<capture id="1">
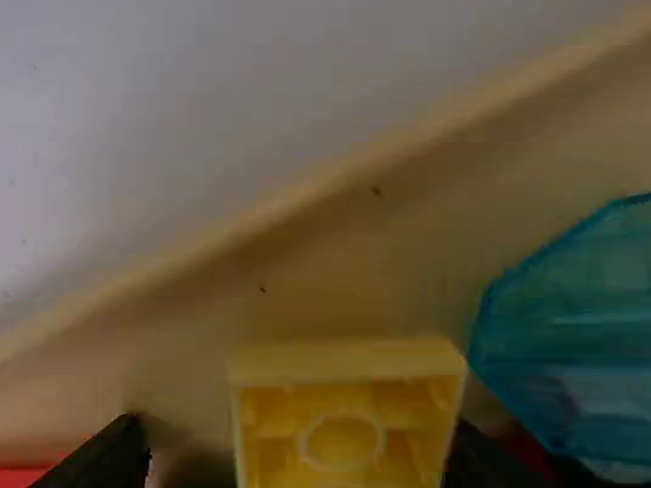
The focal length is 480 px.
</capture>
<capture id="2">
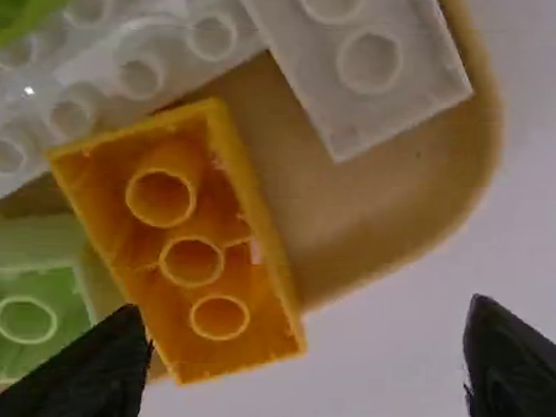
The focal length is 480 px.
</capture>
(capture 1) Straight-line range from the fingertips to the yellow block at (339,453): 24 mm.
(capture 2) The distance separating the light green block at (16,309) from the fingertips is 64 mm.
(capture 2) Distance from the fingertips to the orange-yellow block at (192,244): 29 mm.
